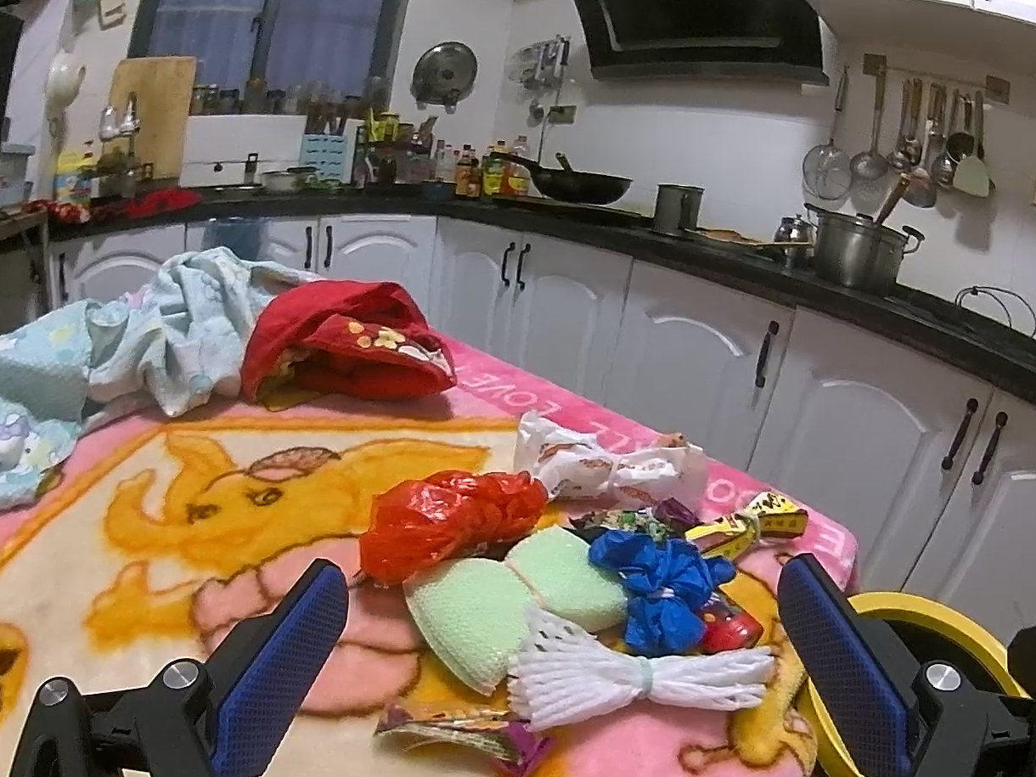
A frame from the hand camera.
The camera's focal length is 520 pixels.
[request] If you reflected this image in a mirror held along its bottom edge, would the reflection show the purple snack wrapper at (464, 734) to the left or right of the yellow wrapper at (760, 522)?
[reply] left
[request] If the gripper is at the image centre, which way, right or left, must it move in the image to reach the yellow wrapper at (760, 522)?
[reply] right
